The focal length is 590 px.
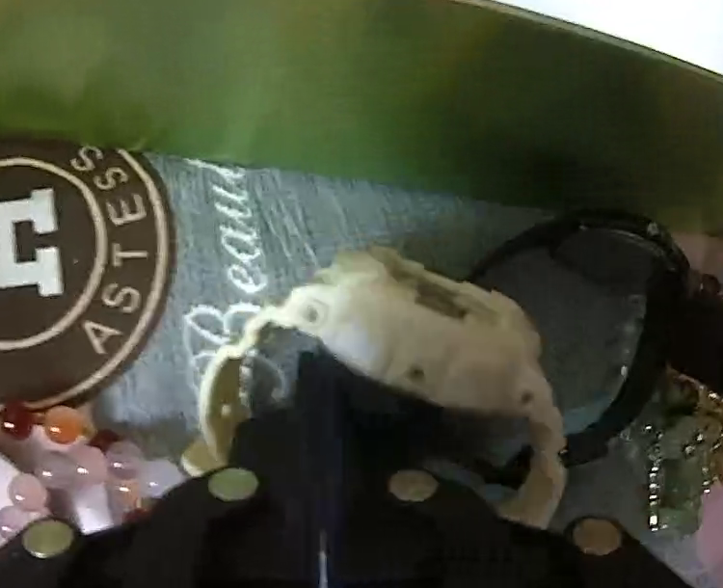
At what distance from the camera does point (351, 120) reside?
4.66 inches

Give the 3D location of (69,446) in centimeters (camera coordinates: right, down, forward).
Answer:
(-6.0, 3.4, 11.0)

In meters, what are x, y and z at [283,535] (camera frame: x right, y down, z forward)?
(-0.010, 0.033, 0.075)

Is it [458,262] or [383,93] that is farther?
[458,262]

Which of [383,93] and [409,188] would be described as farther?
[409,188]

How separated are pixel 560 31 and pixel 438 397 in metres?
0.063

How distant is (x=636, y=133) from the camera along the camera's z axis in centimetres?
11.7

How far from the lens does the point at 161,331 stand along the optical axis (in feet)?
0.412

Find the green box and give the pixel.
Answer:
(298,67)

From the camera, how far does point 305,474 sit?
0.086 meters

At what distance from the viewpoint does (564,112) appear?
4.38 inches

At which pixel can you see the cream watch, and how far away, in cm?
(433, 336), 9.2 cm

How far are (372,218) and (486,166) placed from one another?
0.031 m

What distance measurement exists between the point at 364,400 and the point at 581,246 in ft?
0.255

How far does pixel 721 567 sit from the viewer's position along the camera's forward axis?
0.473 ft

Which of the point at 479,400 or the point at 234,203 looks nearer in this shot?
the point at 479,400

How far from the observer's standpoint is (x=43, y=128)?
0.399 feet

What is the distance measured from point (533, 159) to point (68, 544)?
0.121 m

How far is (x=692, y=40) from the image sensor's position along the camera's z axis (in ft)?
0.621
